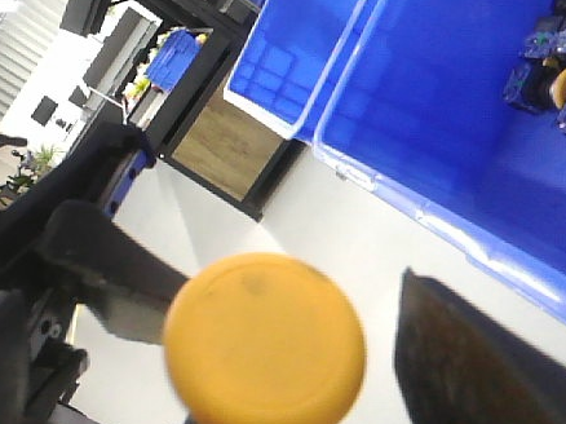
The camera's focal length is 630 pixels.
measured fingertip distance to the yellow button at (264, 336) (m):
0.011
